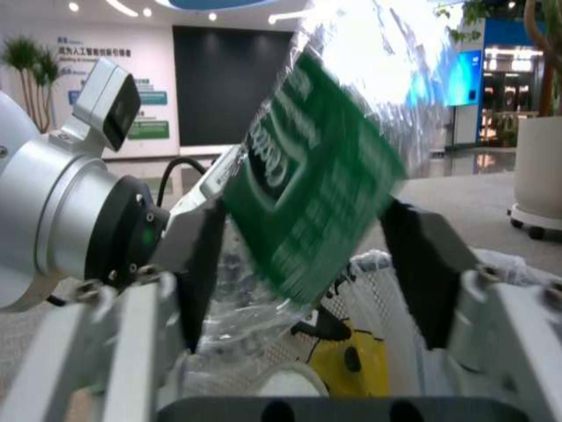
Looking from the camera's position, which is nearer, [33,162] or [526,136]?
[33,162]

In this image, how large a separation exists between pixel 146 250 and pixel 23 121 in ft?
0.335

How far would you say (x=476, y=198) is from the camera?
2414mm

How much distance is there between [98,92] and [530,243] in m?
1.883

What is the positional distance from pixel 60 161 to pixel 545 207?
2007mm

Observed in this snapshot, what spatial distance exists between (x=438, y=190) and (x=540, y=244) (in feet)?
4.611

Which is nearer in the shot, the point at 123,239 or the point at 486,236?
the point at 123,239

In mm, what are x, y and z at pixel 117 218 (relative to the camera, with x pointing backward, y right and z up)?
(-167, -97, -3)

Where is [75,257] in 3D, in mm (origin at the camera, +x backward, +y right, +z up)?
(-163, -119, -20)

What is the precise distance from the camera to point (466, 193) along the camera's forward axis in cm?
263.2

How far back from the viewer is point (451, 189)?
2.840m

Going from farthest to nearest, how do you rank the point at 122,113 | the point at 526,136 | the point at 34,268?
the point at 526,136 > the point at 122,113 > the point at 34,268

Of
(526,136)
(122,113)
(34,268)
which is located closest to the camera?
(34,268)

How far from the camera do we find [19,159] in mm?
162

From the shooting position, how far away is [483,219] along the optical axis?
1840 mm

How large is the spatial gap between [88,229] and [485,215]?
7.593 feet

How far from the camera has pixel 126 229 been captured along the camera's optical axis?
0.173 meters

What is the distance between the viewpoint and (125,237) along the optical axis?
0.173 metres

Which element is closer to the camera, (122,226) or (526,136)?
(122,226)

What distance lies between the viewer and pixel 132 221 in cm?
17.6

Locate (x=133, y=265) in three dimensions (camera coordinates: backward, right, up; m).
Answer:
(-0.177, -0.093, -0.026)

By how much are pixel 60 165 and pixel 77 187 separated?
0.013 m

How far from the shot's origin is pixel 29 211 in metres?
0.155
